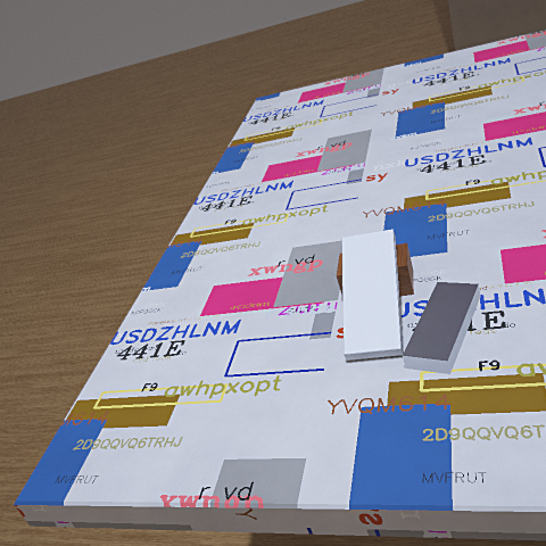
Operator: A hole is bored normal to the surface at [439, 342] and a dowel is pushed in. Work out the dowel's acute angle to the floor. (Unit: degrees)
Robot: 90
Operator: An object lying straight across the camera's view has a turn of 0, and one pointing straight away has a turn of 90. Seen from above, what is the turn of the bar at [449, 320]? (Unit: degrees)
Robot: 62
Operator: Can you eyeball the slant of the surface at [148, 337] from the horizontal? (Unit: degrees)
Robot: 0
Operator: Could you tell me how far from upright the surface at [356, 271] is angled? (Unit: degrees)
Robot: 68
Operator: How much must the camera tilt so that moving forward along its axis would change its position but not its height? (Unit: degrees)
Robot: 31
